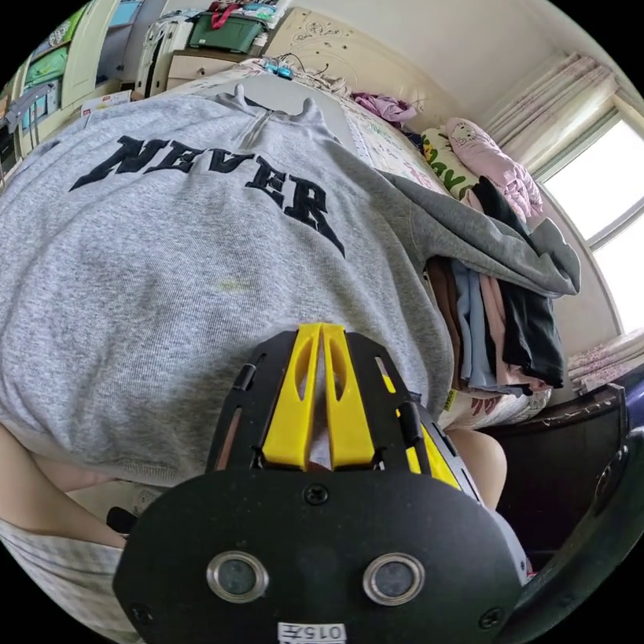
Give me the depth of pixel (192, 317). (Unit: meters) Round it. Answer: 0.13 m
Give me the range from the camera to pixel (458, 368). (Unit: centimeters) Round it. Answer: 26 cm
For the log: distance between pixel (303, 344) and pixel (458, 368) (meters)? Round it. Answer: 0.26 m
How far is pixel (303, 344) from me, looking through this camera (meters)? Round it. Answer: 0.11 m
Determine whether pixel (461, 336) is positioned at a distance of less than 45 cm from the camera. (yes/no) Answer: Yes
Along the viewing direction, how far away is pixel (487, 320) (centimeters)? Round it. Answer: 28 cm
